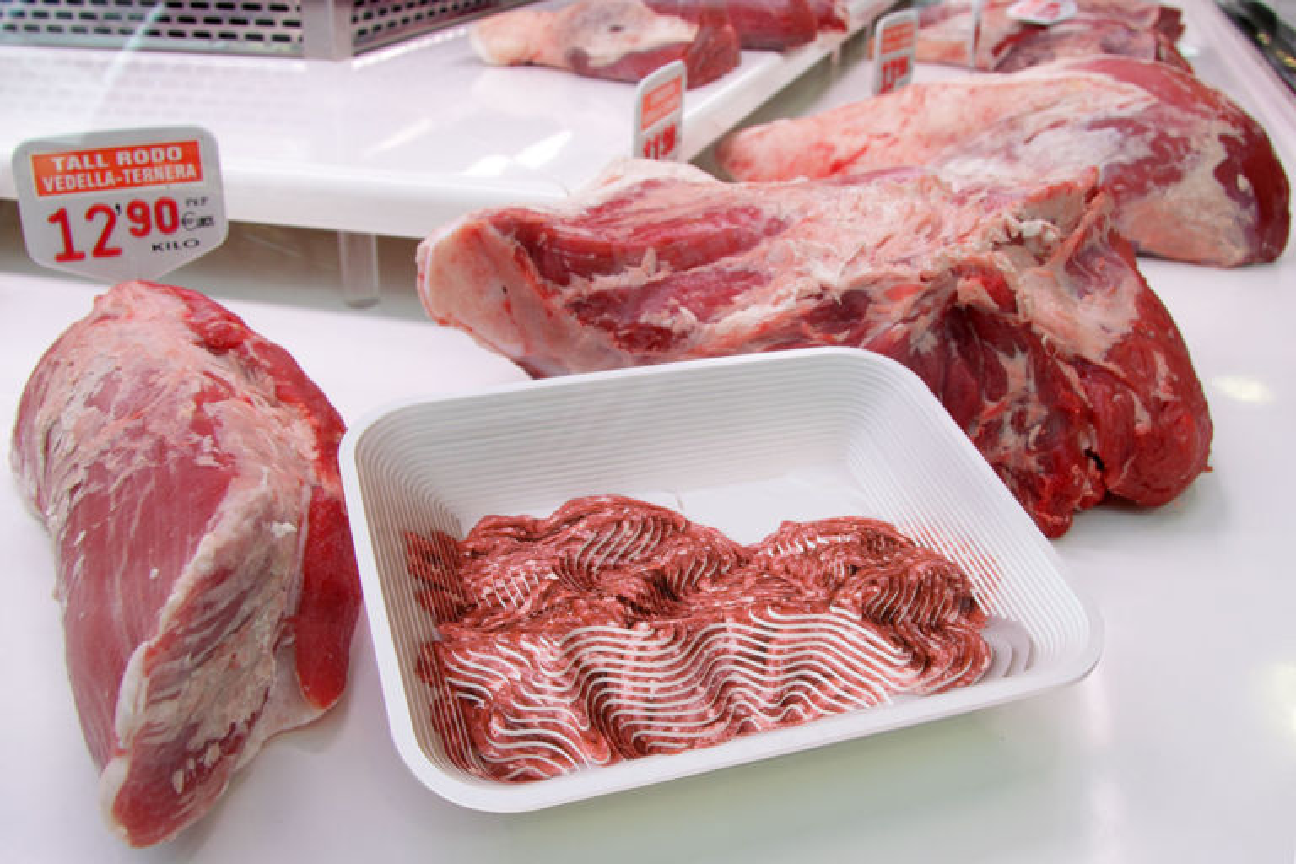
Operator: For my lab report, what is the width of the white foam tray @ [719, 483]?
Robot: 145 millimetres, roughly.
Operator: What is the true length of the white foam tray @ [719, 483], not its size in pixels?
Robot: It's 245 millimetres long.
Operator: narrower than 100 millimetres, the small white price card @ [120, 201]? Reply YES or NO.
Robot: YES
